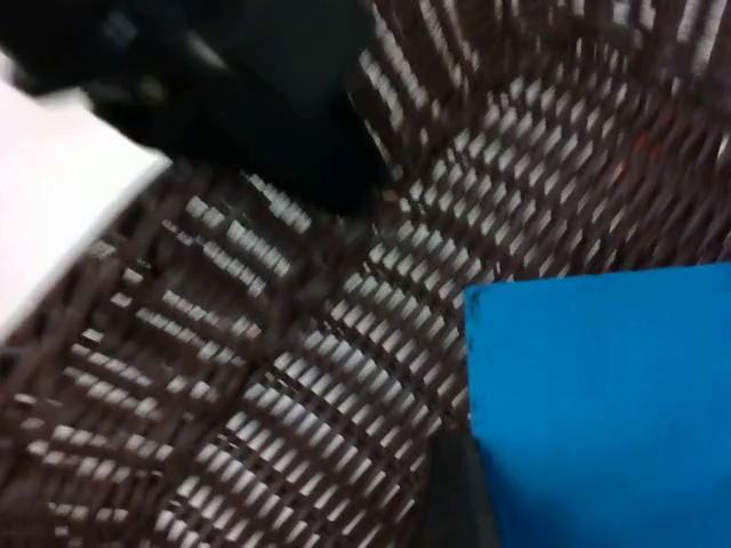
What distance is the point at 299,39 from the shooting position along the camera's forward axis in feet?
0.357

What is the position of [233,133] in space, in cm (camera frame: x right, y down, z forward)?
(-2.9, -3.5, 15.3)

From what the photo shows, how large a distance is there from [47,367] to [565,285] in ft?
0.459

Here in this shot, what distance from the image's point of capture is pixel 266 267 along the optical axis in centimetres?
22.3

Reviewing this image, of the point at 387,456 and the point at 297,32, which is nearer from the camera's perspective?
the point at 297,32

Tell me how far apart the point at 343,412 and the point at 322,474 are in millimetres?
20

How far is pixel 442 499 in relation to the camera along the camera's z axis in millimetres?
93

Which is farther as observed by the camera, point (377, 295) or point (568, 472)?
point (377, 295)

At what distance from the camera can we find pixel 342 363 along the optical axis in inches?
9.07

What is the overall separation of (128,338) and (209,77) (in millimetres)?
90

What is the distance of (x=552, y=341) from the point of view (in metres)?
0.119

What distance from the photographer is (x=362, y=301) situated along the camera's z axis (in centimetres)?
23.6

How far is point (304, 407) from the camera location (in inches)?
9.01

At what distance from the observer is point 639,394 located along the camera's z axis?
115mm

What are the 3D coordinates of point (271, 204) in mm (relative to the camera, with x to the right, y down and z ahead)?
(-28, -27, 208)

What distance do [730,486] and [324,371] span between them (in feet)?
0.464

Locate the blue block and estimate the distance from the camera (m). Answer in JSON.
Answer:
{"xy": [594, 401], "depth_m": 0.117}

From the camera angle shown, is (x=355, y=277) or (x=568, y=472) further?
(x=355, y=277)
